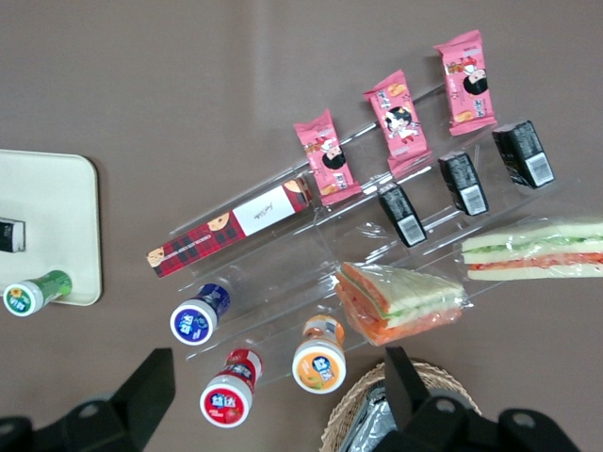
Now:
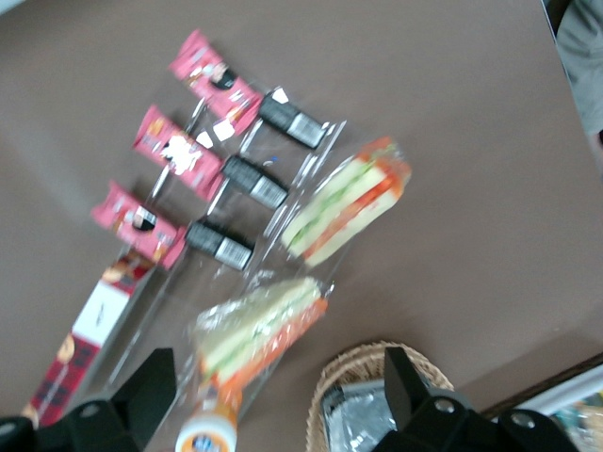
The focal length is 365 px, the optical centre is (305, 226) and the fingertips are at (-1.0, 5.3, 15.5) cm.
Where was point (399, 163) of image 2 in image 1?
out of view
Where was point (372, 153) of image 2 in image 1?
out of view
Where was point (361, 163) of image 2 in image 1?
out of view
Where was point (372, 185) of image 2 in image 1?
out of view
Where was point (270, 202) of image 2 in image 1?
[469, 209]
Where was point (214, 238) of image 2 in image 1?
[405, 209]
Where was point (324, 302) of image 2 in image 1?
[459, 313]
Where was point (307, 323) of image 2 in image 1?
[446, 321]
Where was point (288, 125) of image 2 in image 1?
[528, 156]
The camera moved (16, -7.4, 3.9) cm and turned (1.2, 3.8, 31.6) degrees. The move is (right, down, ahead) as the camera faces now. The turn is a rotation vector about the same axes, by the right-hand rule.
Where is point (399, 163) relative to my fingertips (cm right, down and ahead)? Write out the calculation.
Same point in image 1: out of view, so can't triangulate
Estimated depth ≈ 31.4 cm
Right of the camera = (x - centre x) × depth / focal length = (399 - 305) × 31.4 / 365 = 8.1 cm
Down from the camera = (y - centre y) × depth / focal length = (163 - 226) × 31.4 / 365 = -5.4 cm
Offset = (right, down, depth) - fingertips = (8.1, -5.4, 31.4) - (-1.0, 5.3, 15.5) = (9.1, -10.7, 15.9) cm
Between the fingers? no
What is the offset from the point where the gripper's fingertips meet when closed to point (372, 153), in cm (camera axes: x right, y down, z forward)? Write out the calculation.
Same point in image 1: out of view, so can't triangulate
Estimated depth ≈ 29.0 cm
Right of the camera = (x - centre x) × depth / focal length = (372 - 305) × 29.0 / 365 = 5.3 cm
Down from the camera = (y - centre y) × depth / focal length = (153 - 226) × 29.0 / 365 = -5.8 cm
Offset = (right, down, depth) - fingertips = (5.3, -5.8, 29.0) - (-1.0, 5.3, 15.5) = (6.3, -11.1, 13.5) cm
Between the fingers? no
